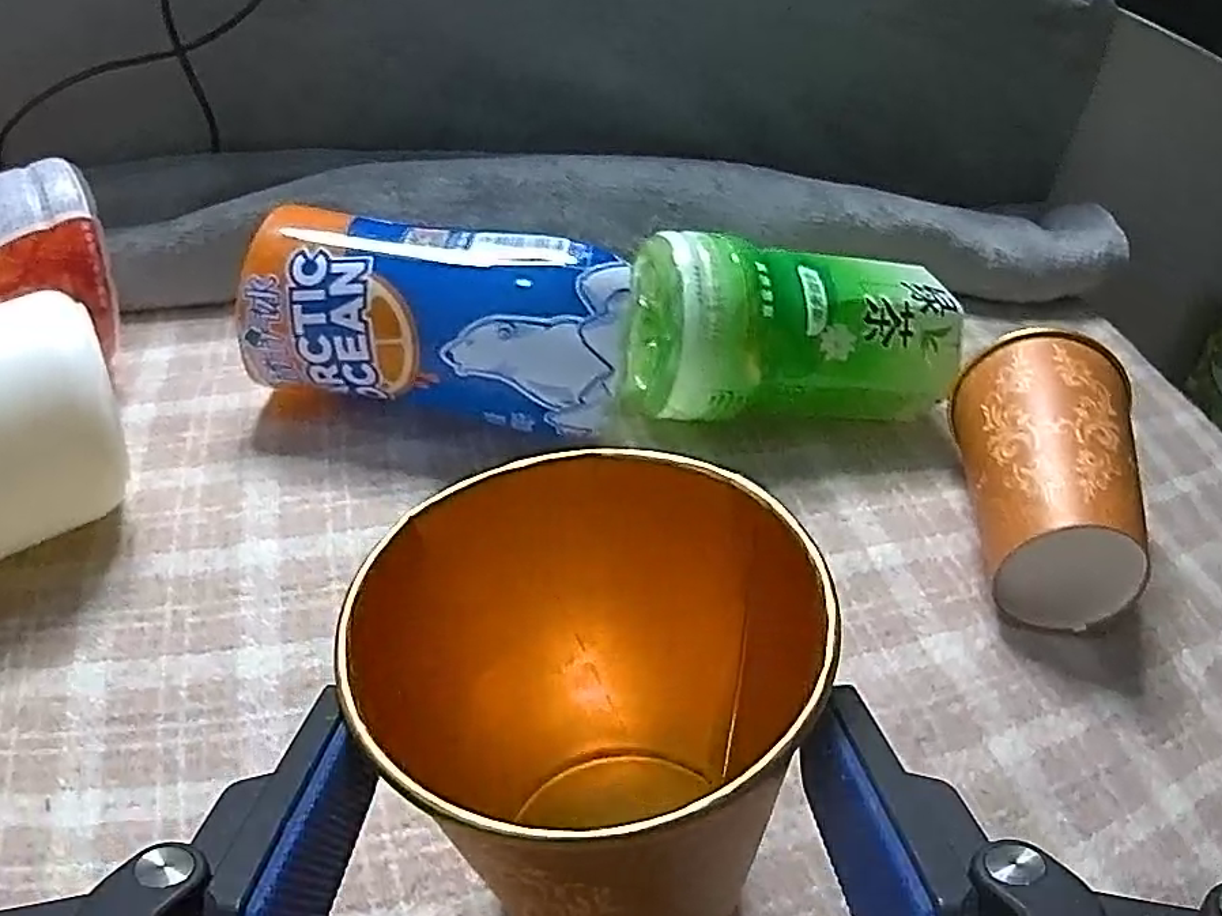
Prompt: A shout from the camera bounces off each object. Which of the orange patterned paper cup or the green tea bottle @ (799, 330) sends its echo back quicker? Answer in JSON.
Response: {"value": "the orange patterned paper cup"}

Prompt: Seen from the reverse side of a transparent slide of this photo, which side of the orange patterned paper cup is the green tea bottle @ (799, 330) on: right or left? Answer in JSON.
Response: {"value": "left"}

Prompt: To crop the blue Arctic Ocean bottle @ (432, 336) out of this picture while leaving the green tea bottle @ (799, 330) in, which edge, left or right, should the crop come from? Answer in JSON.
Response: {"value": "left"}

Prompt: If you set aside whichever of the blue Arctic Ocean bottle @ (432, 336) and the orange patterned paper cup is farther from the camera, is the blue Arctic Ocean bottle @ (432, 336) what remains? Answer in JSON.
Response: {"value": "no"}

